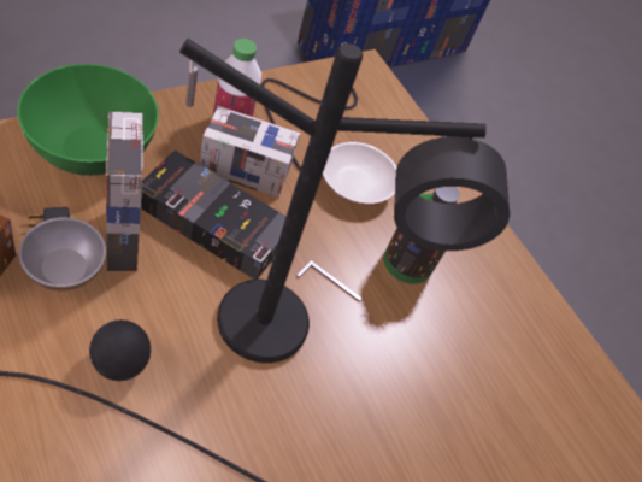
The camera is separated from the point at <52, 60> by 1989 mm.
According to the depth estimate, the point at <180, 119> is 1075 mm from the camera.
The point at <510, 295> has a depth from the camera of 1019 mm.
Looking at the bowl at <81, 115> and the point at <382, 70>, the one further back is the point at <382, 70>.
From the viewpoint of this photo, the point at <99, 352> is 777 mm away.
